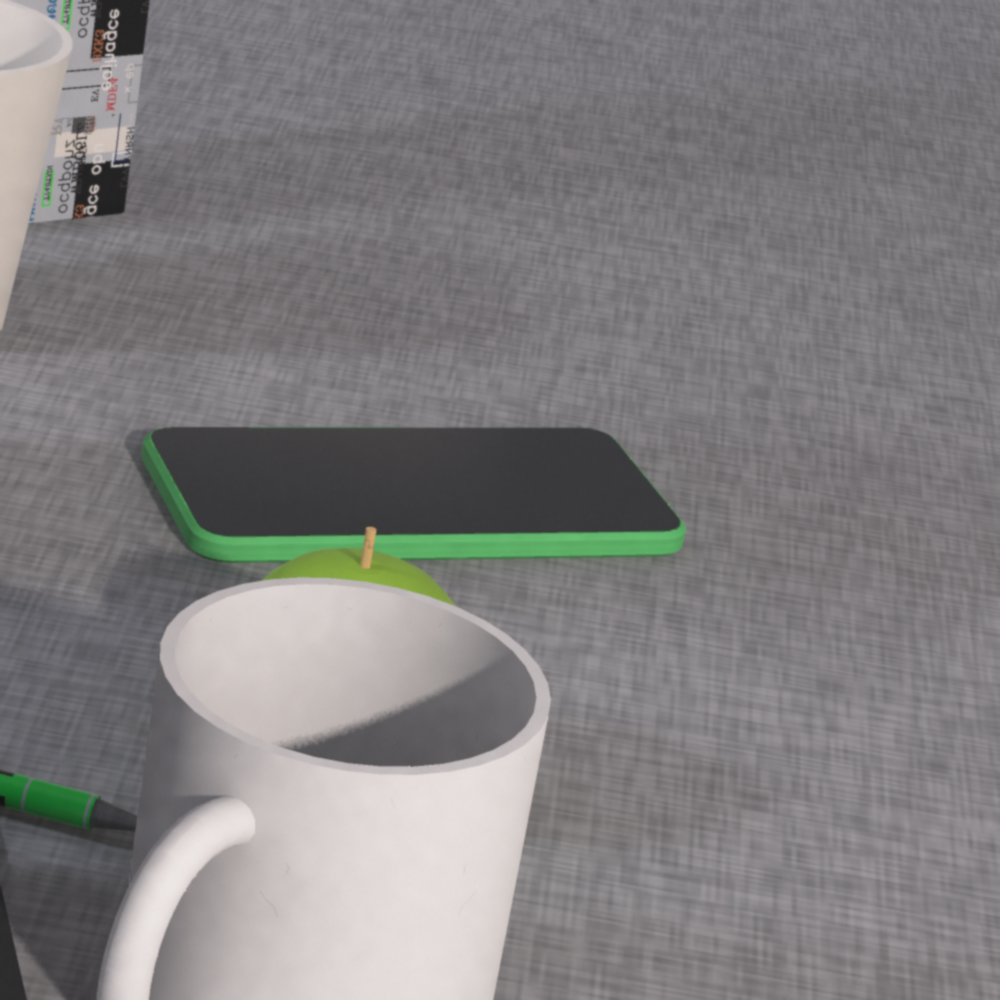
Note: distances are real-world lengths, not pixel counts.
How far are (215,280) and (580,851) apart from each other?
35.0 centimetres

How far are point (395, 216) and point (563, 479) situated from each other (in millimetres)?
227

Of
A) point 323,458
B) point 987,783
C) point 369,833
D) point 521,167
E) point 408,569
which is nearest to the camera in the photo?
point 369,833

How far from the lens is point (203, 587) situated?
34.70 inches

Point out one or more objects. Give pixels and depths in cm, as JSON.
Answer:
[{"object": "phone", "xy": [408, 492], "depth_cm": 93.7}]

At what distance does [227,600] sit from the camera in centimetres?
68.0

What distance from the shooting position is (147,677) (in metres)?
0.83

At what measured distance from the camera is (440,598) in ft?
2.58

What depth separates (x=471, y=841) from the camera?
2.107 ft

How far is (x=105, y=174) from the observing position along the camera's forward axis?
110.7 cm

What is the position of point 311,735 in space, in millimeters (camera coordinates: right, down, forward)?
(-41, 52, 708)

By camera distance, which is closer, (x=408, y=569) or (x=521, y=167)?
(x=408, y=569)

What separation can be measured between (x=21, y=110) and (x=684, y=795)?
0.989 feet

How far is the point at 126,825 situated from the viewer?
0.75m

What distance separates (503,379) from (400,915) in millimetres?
421

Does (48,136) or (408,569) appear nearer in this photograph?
(408,569)

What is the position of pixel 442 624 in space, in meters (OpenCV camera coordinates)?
(-0.012, 0.027, 0.692)

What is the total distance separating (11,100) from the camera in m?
0.95
